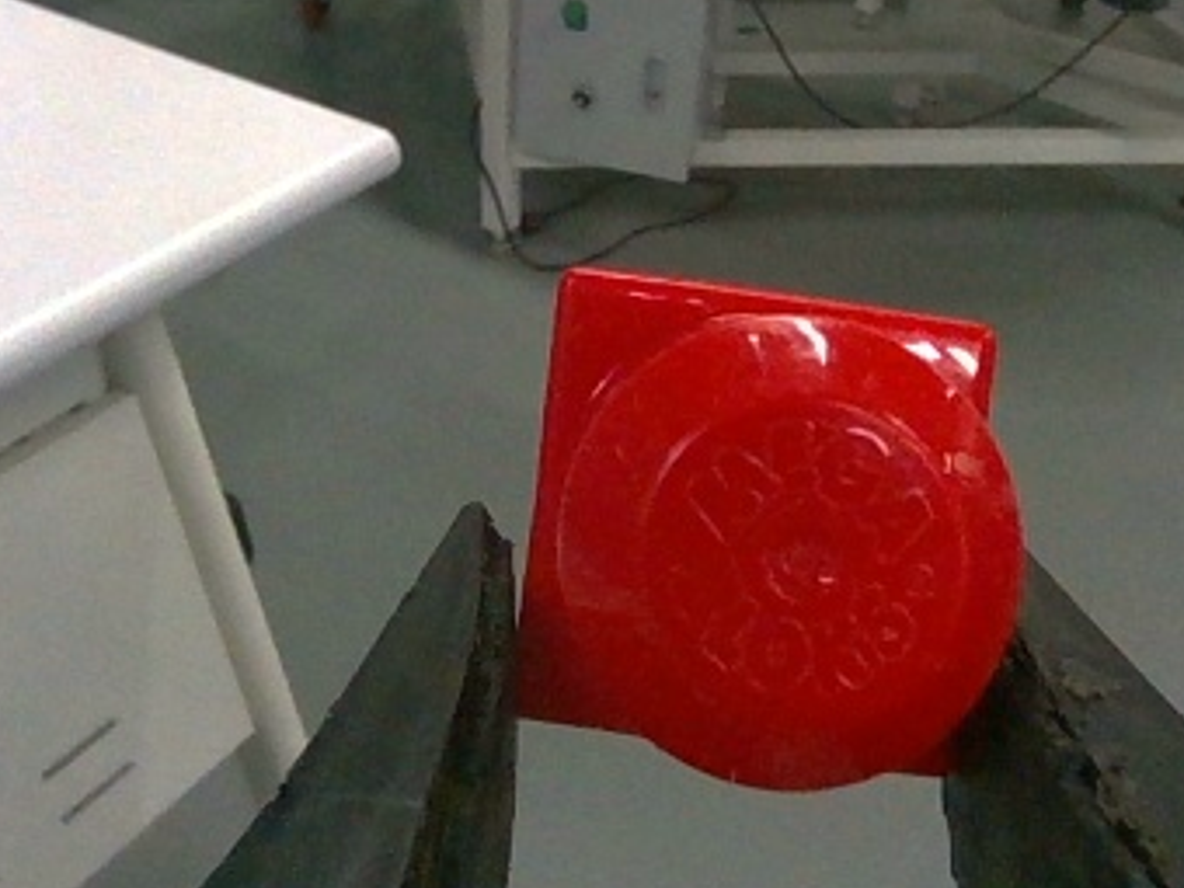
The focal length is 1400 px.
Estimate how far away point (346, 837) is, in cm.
6.9
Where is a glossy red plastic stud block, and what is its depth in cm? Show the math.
Position in the image: (774, 551)
Opposite edges: (538, 510), (1018, 572)
Size in pixels = √((1018 − 538)² + (572 − 510)²) = 484 px
Actual size ≈ 2.9 cm
Distance = focal length × actual size / size in pixels = 1400 × 2.9 / 484 = 8.4 cm
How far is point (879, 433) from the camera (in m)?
0.080
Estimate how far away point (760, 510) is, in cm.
7.9
